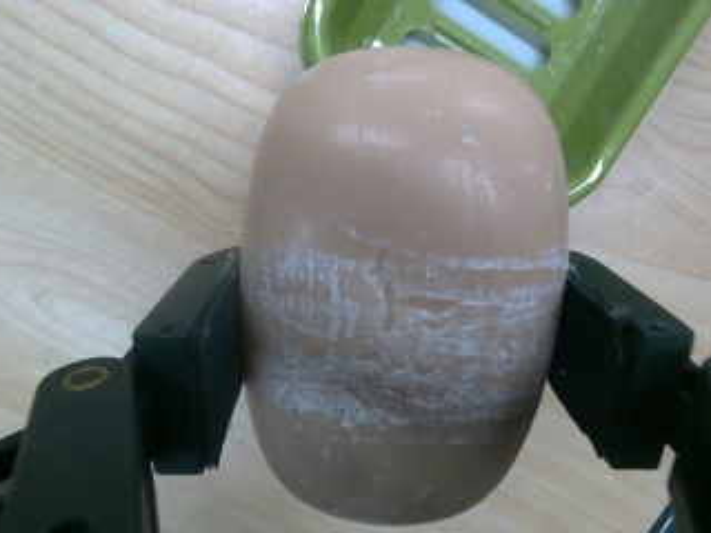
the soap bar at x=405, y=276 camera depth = 7.0 cm
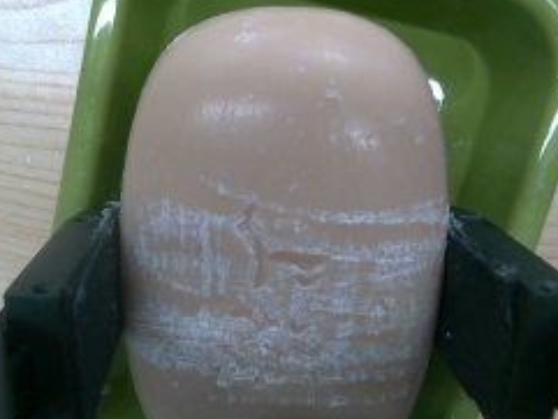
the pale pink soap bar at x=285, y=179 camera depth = 7.1 cm
